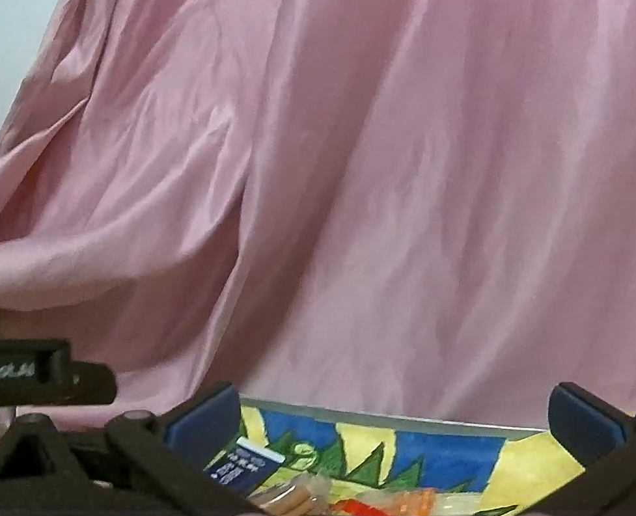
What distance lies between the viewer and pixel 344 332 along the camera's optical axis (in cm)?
49.1

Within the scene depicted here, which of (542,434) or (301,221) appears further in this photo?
(301,221)

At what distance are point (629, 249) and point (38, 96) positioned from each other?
2.007ft

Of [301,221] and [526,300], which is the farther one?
[301,221]

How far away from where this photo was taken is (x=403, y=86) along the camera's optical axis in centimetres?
48.7

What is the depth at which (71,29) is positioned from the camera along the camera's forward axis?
1.394 feet

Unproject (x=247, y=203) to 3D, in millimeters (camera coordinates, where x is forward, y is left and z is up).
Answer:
(395, 59, 44)

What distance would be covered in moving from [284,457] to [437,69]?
1.344 feet

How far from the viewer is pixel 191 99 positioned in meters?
0.489

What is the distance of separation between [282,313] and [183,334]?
116mm

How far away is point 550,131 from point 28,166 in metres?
0.521

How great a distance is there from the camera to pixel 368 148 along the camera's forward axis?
1.637 feet

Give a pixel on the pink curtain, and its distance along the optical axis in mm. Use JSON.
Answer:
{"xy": [456, 111], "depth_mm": 458}

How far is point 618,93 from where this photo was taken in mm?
355

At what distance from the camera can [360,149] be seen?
0.501 metres

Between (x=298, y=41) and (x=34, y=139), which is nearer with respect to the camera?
(x=298, y=41)

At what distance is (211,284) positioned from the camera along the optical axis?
0.417 meters

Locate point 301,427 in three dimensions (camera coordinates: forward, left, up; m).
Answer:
(0.415, 0.018, -0.151)
